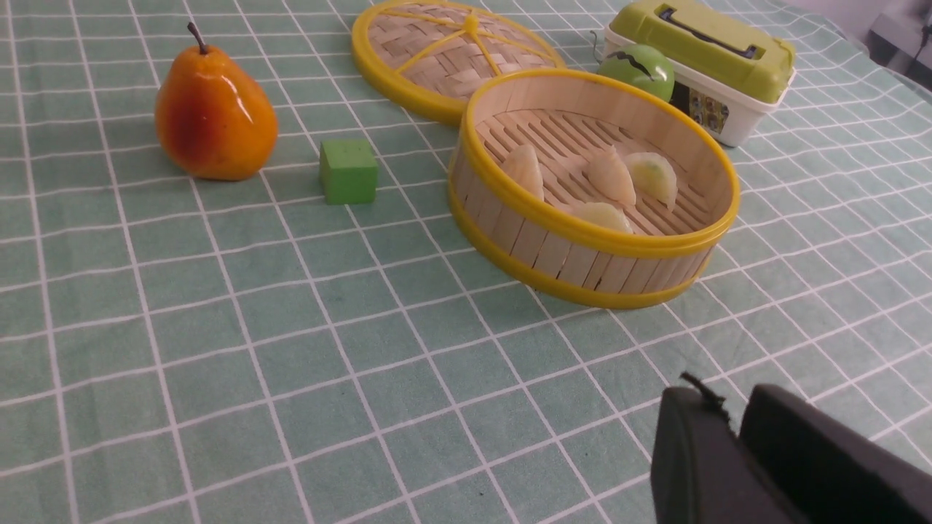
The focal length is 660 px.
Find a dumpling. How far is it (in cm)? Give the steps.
Location: (652, 172)
Edges: (626, 156), (677, 190)
Size in the image = √((677 − 626)² + (190 − 156)²) = 61 px
Actual size ≈ 5.2 cm
Depth = focal length × actual size / size in the image = 660 × 5.2 / 61 = 56.3 cm
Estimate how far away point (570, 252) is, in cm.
44.7
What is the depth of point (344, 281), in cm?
44.0
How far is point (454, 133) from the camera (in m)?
0.598
